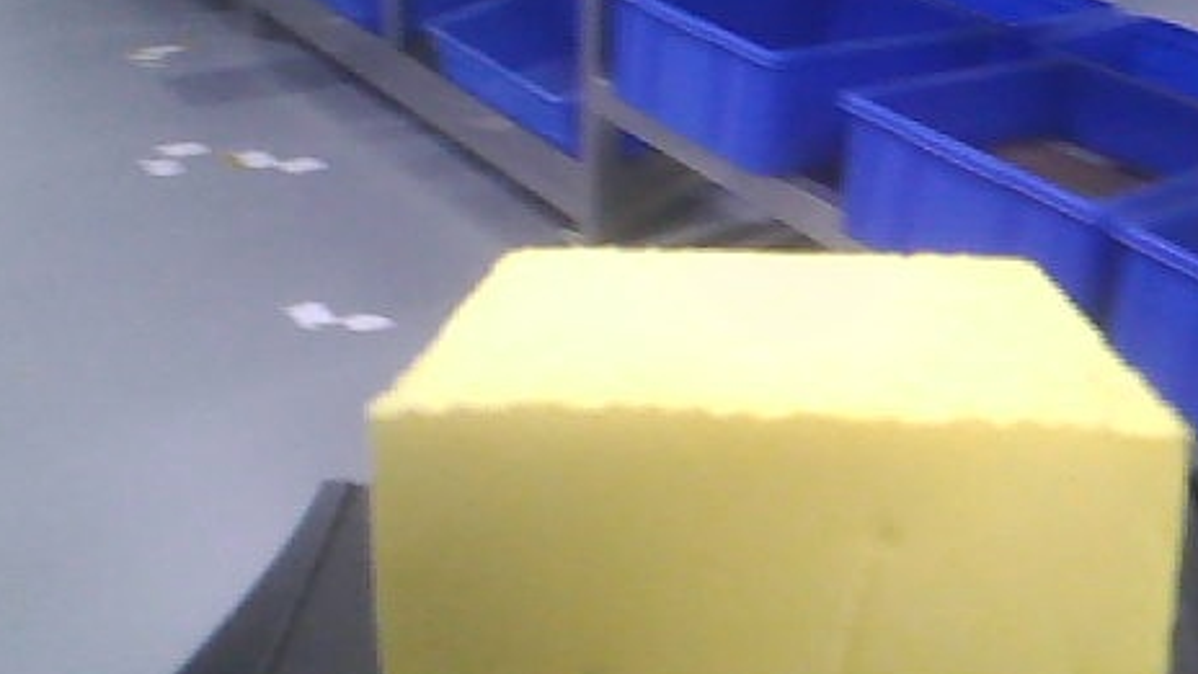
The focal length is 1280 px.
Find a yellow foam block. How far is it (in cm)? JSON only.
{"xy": [770, 597], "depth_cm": 8.2}
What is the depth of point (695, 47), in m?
1.600
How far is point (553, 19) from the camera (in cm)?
233.0
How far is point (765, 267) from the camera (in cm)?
10.8
